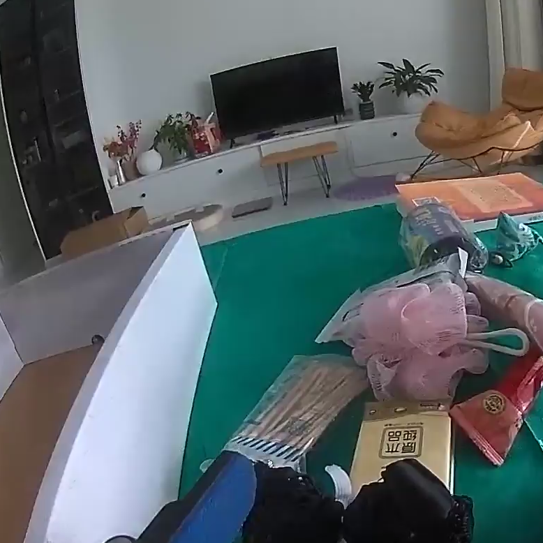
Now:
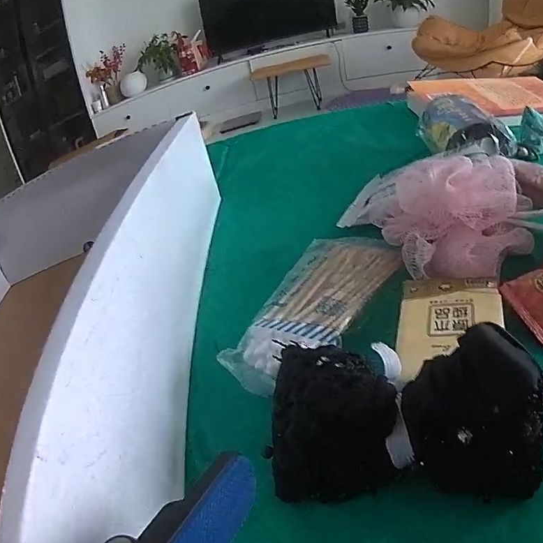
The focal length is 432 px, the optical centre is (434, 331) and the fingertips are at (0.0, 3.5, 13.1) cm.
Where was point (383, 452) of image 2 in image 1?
out of view
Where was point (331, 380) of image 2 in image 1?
[284, 499]
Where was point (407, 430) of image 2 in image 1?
out of view
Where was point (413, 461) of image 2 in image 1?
out of view
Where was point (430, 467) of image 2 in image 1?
out of view
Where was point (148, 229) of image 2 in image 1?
[149, 335]
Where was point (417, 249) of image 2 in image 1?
[378, 373]
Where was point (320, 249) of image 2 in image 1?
[296, 367]
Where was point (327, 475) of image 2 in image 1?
out of view
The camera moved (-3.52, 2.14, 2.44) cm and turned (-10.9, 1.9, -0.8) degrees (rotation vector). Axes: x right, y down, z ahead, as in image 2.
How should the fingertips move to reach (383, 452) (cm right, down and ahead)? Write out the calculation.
Match in image 1: out of view, so can't triangulate
Depth ≈ 16.2 cm
Right of the camera ≈ -2.0 cm
Down from the camera ≈ 4.7 cm
From the fingertips = (right, down, depth) - fingertips = (-2.0, 4.7, 16.2) - (0.0, 3.5, 13.1) = (-2.0, 1.2, 3.1) cm
Would the fingertips close on that exact spot? no
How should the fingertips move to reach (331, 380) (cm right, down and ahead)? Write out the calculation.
Match in image 1: (284, 499)
Lens distortion: too large to triangulate
Depth ≈ 16.2 cm
Right of the camera ≈ -4.0 cm
Down from the camera ≈ 1.9 cm
From the fingertips = (right, down, depth) - fingertips = (-4.0, 1.9, 16.2) - (0.0, 3.5, 13.1) = (-4.0, -1.6, 3.1) cm
Would the fingertips close on that exact spot? no
